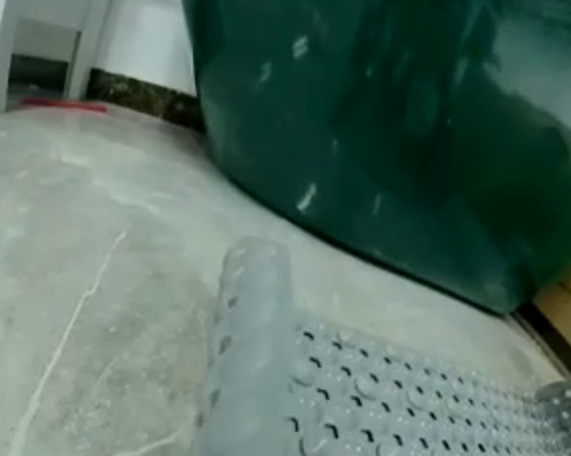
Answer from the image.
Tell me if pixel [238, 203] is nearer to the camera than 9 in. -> No
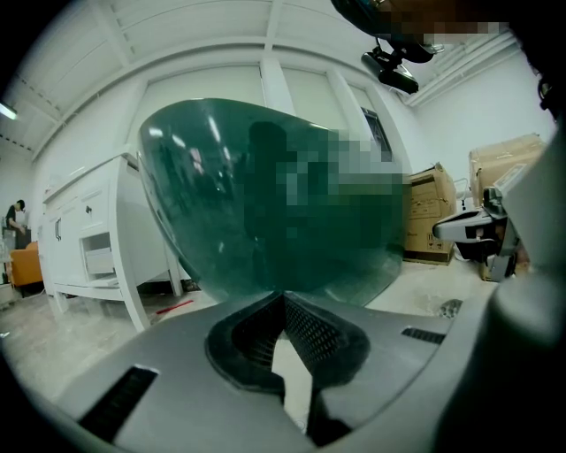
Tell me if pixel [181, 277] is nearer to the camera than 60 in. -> Yes
